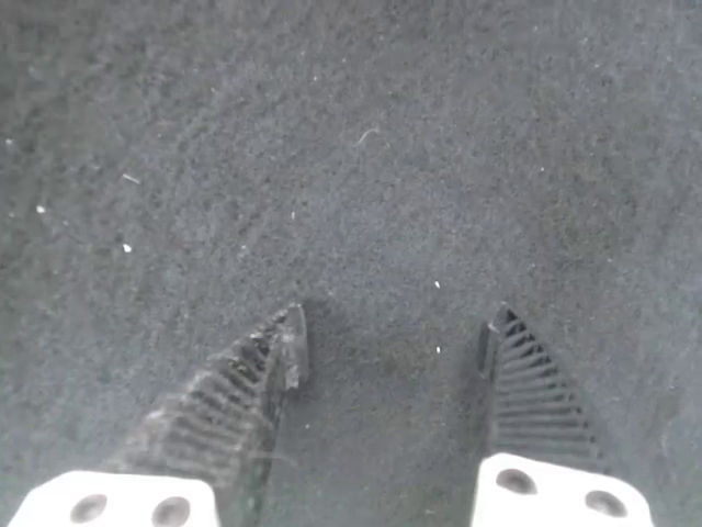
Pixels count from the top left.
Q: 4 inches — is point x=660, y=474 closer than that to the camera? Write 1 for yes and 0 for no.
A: 0
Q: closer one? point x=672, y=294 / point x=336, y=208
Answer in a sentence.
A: Point x=336, y=208 is the nearer one.
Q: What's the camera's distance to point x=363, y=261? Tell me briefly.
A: Roughly 5.0 inches from the viewpoint.
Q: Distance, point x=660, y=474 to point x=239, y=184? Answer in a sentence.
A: I get 6.2 inches.
